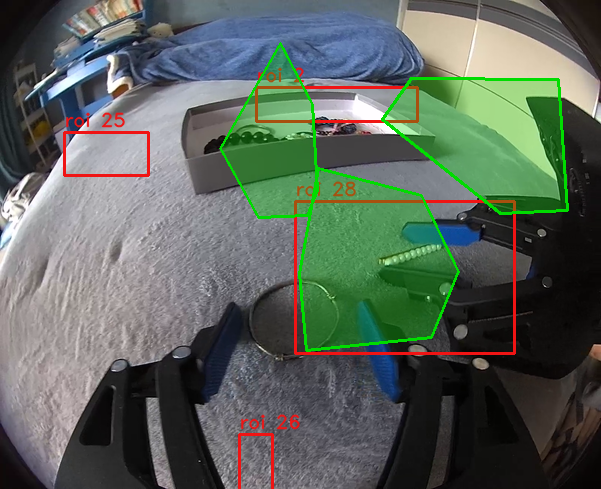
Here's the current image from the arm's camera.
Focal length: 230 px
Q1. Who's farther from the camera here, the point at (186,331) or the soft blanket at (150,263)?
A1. the soft blanket at (150,263)

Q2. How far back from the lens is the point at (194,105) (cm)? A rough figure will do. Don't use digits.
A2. thirty-eight centimetres

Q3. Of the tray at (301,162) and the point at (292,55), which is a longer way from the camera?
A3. the point at (292,55)

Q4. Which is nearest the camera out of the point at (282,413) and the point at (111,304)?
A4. the point at (282,413)

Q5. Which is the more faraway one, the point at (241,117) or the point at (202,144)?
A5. the point at (241,117)

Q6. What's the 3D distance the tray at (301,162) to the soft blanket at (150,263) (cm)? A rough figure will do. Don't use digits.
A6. fifteen centimetres

